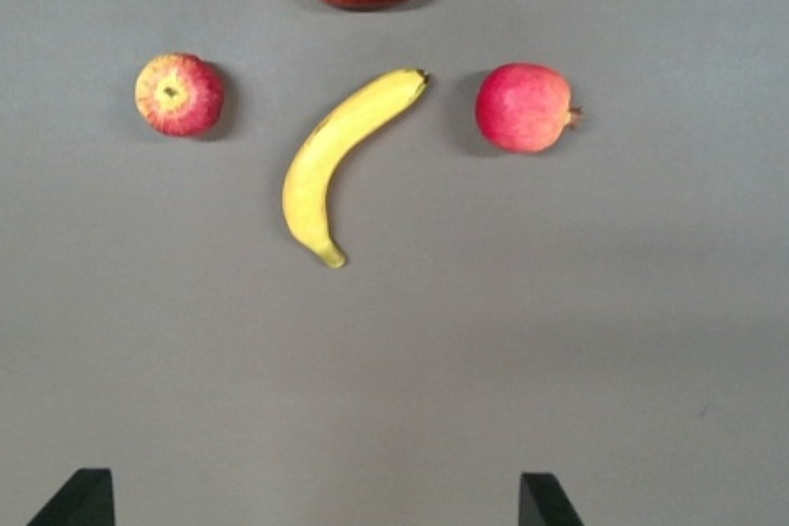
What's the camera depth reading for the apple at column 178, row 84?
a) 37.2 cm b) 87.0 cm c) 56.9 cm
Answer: c
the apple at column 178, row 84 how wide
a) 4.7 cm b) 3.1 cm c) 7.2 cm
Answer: c
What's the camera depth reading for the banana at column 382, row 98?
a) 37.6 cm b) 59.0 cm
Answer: b
